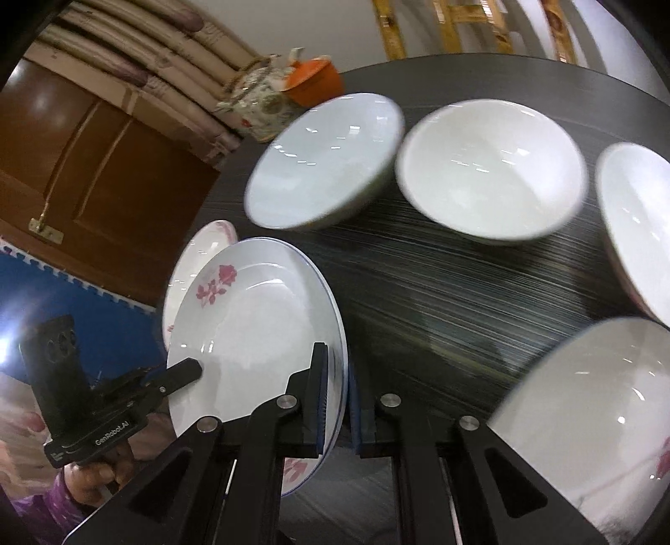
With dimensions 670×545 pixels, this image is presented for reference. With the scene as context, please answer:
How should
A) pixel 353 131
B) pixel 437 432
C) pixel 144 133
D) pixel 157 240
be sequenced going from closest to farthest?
pixel 437 432, pixel 353 131, pixel 144 133, pixel 157 240

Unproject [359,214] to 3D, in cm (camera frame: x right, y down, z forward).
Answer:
(2.2, -6.0, 21.2)

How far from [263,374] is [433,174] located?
0.168 m

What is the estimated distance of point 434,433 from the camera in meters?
0.064

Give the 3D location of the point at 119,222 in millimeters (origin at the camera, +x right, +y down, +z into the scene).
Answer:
(-772, -221, 669)

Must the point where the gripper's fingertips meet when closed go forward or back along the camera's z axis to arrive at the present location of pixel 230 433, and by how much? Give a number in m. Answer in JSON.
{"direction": "back", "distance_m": 0.063}

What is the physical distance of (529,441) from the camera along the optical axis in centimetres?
8.5

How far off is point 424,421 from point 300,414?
0.040 m

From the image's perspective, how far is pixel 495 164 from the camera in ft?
0.441

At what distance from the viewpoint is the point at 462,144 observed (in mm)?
135

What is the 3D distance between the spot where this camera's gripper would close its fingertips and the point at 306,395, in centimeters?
4.7

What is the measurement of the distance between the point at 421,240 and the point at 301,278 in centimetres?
8.7

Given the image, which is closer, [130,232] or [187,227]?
[130,232]

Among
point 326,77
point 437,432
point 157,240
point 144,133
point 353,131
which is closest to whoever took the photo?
point 437,432

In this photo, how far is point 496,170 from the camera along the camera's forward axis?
0.136 metres

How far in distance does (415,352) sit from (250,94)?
0.400 meters

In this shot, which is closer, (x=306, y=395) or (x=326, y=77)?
(x=306, y=395)

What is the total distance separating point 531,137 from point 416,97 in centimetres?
17.7

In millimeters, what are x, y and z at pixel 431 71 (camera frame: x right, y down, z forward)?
(125, -272, 228)

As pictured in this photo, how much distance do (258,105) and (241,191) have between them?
140 millimetres

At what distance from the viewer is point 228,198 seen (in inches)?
15.03

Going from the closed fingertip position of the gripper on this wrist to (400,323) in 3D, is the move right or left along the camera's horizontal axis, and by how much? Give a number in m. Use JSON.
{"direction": "right", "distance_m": 0.043}

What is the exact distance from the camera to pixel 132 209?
691mm

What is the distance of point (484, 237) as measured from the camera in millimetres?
99

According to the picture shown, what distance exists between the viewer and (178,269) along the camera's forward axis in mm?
324

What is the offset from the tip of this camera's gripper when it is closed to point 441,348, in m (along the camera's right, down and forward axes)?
(0.064, 0.002, 0.014)

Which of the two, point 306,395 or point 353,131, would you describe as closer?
point 306,395
